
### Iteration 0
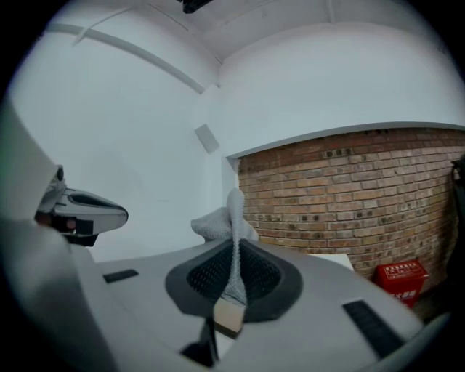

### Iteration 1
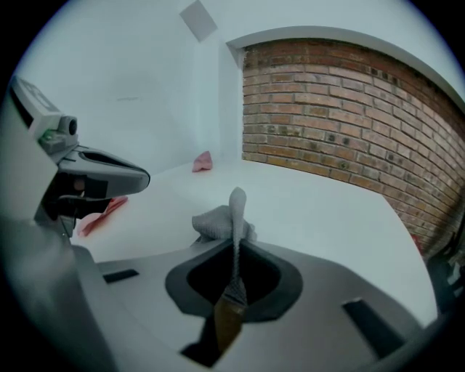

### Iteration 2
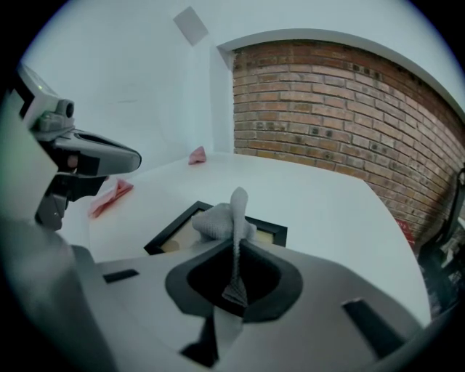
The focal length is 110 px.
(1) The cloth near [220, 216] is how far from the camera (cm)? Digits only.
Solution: 12.2
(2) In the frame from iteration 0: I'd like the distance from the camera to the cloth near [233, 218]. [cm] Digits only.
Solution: 11.3
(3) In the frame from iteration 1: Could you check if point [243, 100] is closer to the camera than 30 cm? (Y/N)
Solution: N
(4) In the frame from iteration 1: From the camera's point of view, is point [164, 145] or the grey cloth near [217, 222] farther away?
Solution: point [164, 145]
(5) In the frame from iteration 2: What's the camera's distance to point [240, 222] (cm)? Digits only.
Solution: 10.9
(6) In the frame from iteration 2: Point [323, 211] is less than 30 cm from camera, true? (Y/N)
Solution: Y
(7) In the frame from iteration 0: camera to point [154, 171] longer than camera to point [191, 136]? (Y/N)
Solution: N
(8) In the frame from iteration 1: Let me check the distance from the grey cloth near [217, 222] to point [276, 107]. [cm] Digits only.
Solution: 64.8
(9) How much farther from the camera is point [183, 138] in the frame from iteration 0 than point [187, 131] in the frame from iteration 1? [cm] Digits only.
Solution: 22.5
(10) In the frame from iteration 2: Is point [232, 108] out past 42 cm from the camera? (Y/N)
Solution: Y
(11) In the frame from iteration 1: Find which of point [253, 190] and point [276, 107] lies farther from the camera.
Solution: point [276, 107]
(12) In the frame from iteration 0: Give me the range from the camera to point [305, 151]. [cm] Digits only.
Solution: 67.6
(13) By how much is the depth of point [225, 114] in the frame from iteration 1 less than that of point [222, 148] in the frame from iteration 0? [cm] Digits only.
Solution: 35.5
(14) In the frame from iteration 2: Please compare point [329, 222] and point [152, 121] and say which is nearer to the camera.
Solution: point [329, 222]
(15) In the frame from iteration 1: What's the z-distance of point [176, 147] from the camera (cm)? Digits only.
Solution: 50.0
